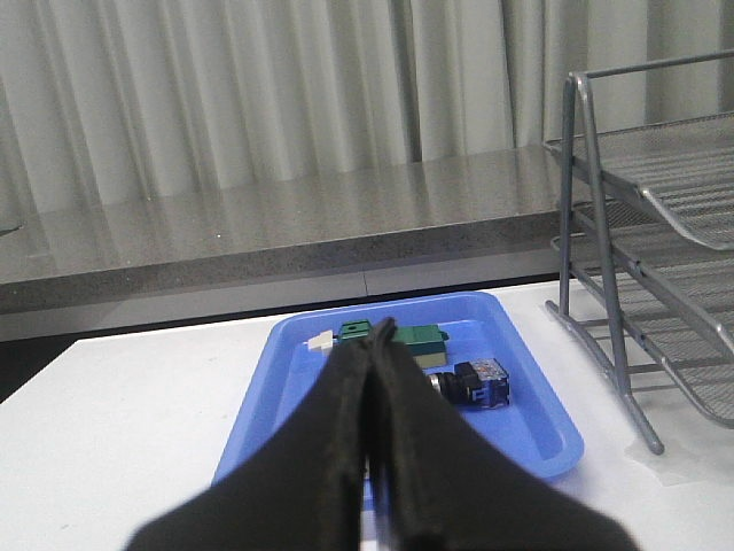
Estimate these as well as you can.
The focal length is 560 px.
As far as I can tell, the spot at (638, 334) is 0.43 m from the camera.
Between the spot at (603, 328) and the spot at (680, 18), the greater distance from the camera belongs to the spot at (680, 18).
The distance from the camera to the spot at (94, 35) comes out to 1.26 m.
The vector from the spot at (705, 93) to the spot at (348, 38) has a length of 0.80 m.
The photo places the spot at (705, 93) at a depth of 1.25 m.
